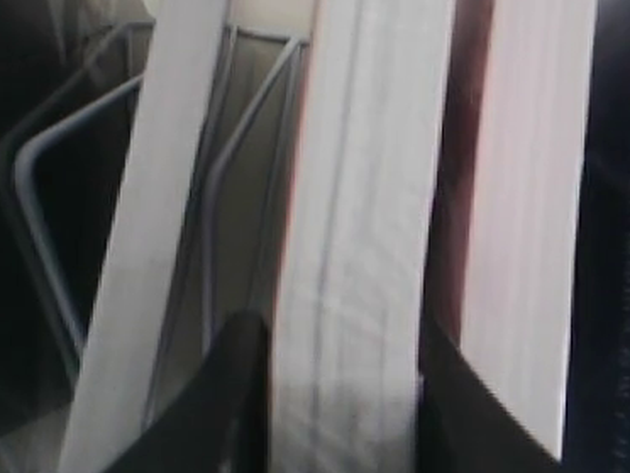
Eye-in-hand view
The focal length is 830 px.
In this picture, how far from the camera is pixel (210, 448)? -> 8 centimeters
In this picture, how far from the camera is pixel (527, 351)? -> 13 centimeters
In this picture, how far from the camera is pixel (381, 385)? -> 9 centimeters
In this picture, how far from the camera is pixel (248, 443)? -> 9 centimeters
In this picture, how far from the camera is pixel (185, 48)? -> 14 centimeters
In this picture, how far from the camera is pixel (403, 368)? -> 9 centimeters
